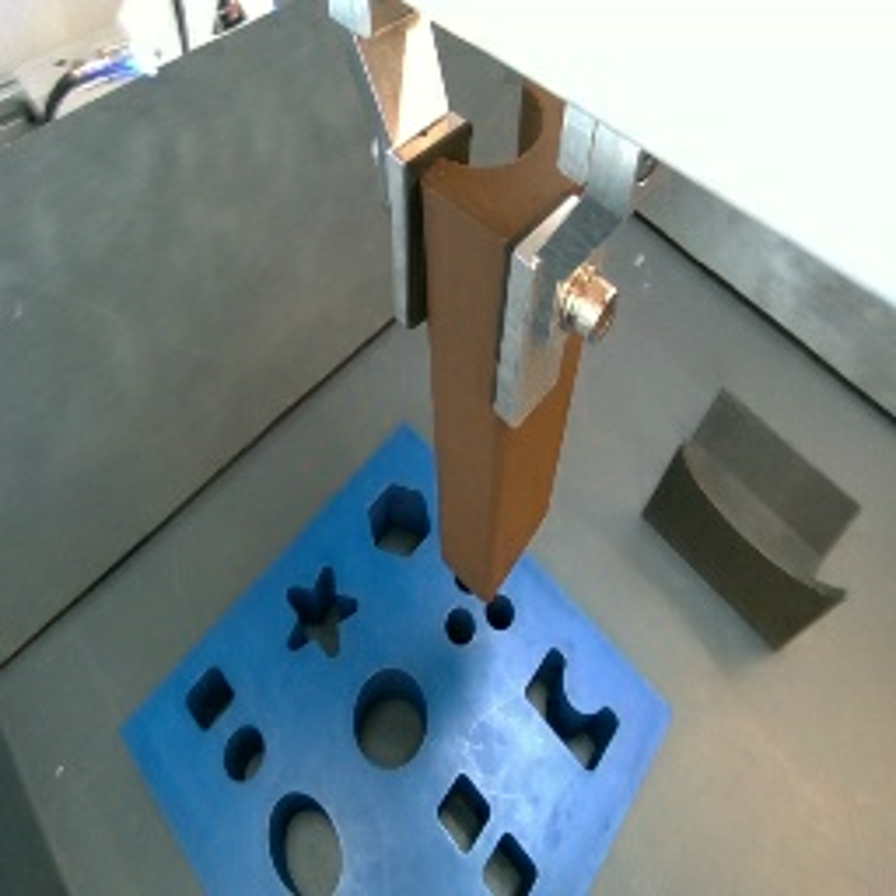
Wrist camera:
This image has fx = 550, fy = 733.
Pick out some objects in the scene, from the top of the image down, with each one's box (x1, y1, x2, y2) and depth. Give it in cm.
1. dark gray curved block: [644, 392, 858, 648], 44.1 cm
2. blue board with holes: [122, 430, 668, 896], 31.6 cm

